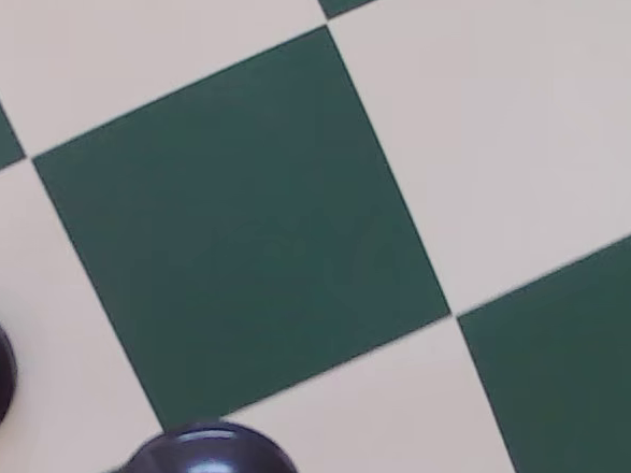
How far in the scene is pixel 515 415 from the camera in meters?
0.160

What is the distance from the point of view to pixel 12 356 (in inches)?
5.93

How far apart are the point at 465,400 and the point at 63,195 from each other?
5.4 centimetres

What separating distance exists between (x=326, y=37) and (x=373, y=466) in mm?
52

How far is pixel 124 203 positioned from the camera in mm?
150

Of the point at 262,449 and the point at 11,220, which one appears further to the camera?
the point at 11,220

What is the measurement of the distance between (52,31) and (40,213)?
0.021 metres

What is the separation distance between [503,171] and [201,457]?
0.056 m

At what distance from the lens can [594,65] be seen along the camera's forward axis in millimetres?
152

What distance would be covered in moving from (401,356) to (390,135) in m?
0.026

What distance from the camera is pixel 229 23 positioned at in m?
0.147

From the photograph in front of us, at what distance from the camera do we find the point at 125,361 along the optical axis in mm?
153

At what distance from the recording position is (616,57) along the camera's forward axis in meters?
0.152

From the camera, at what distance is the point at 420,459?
0.160 meters

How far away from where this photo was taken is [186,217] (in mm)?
151

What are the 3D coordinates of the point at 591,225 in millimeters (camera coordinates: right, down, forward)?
(33, -2, 156)

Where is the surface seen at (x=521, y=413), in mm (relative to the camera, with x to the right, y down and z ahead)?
(26, 21, 160)

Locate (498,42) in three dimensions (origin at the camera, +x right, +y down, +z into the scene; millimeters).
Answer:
(21, -23, 151)
